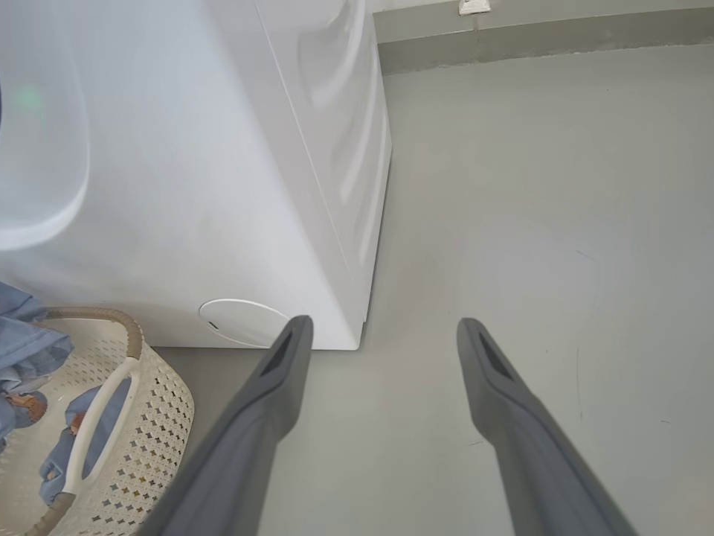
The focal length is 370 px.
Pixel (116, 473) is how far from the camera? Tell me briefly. The depth of pixel (116, 473) is 30.3 cm.
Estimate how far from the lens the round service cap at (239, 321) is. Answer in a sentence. Relative to the camera, the round service cap at (239, 321) sits at a depth of 38.7 cm.
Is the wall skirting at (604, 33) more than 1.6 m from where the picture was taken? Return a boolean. false
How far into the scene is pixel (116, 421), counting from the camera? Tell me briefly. Looking through the camera, pixel (116, 421) is about 31.6 cm away.
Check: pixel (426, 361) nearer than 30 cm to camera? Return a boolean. false
